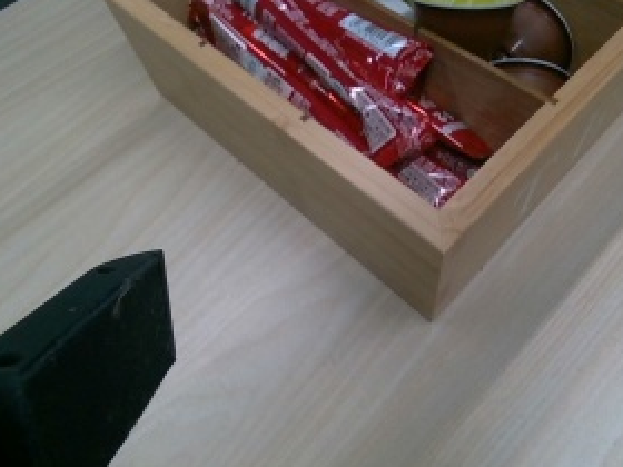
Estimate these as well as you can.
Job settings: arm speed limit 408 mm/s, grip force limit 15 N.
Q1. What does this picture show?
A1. It shows the corner of a wooden box holding red shiny packets and some round capsules, on a pale wood-grain surface with a dark gripper part at the lower left.

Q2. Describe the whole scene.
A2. An open wooden box with dividers sits on a light wood-grain surface. One section is filled with long red packets, and another holds brown round capsules with a yellow-topped one among them. A black part of the gripper reaches in from the lower left.

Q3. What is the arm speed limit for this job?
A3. The arm speed limit is 408 mm/s.

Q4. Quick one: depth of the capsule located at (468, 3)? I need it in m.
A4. From where the picture was taken, the capsule located at (468, 3) is about 0.20 metres away.

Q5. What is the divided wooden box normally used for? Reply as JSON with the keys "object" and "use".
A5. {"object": "divided wooden box", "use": "storing and sorting small items in separate sections"}

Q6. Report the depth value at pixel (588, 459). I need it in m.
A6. The depth of pixel (588, 459) is 0.19 metres.

